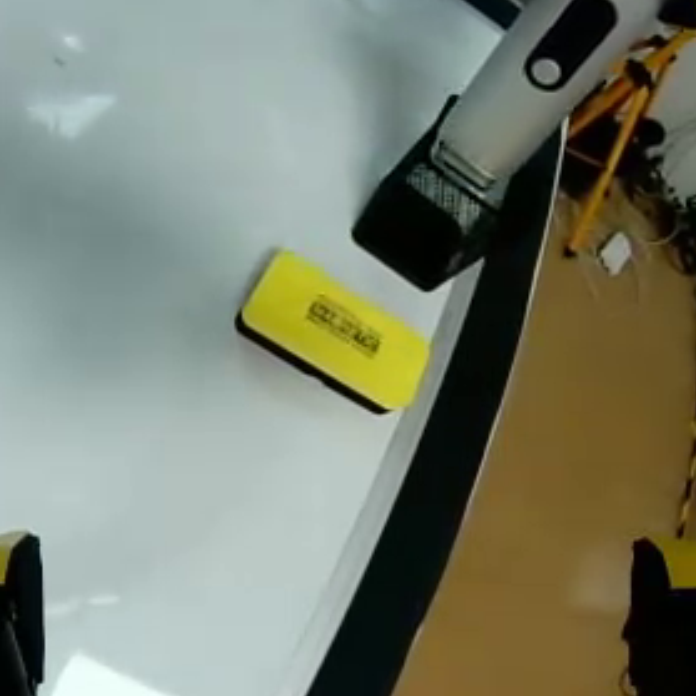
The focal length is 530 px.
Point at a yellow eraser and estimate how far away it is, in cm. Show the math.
Position in the image: (305, 318)
Edge pixels: (257, 287), (417, 383)
Size in the image = √((417 − 257)² + (383 − 287)²) = 187 px
Real size ≈ 10.8 cm
Depth = focal length × real size / size in the image = 530 × 10.8 / 187 = 30.6 cm
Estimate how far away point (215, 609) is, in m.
0.24
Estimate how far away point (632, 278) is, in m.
1.86
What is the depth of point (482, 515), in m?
1.23
